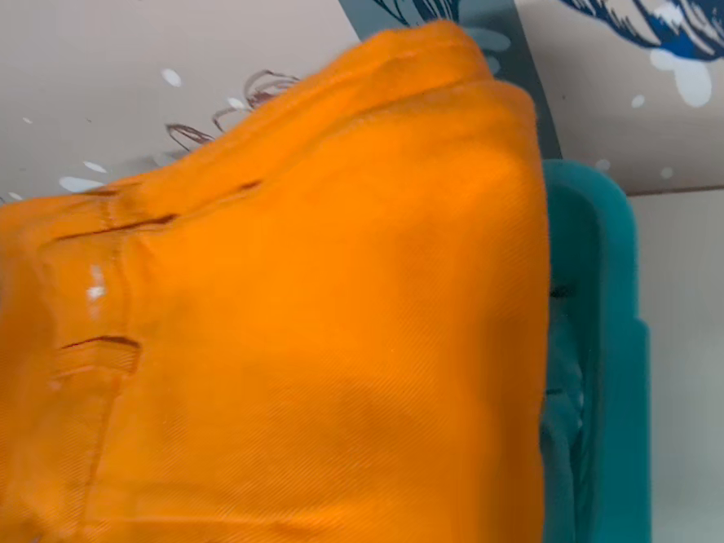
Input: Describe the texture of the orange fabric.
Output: It has a fine diagonal twill weave, with stitched seams and a few creases.
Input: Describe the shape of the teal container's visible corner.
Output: Smoothly rounded
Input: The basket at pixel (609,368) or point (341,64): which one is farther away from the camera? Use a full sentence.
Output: Checking the basket at pixel (609,368) against point (341,64), the farther from the camera turns out to be point (341,64).
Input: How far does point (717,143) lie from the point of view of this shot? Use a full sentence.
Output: Point (717,143) has a depth from the camera of 268 millimetres.
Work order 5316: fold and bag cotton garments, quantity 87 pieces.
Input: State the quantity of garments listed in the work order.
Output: The work order lists 87 pieces.
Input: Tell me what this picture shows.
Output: A folded orange garment, apparently pants, lies over a teal plastic container, with a patterned surface behind it.
